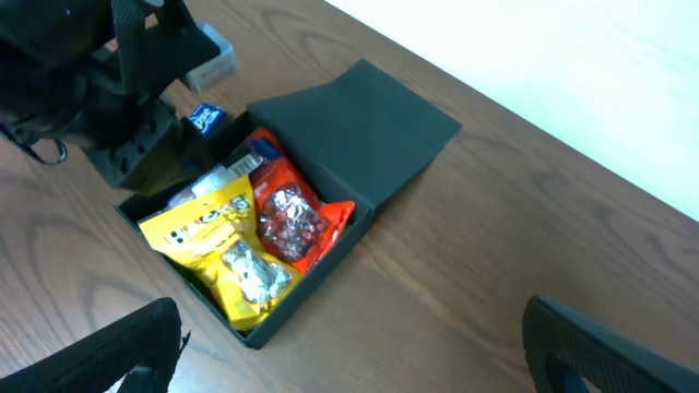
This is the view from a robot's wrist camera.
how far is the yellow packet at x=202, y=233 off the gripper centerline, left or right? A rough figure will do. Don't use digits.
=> left: one hundred forty millimetres
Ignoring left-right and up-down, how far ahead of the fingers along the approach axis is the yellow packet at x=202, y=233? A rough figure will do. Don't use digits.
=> two hundred twenty-three millimetres
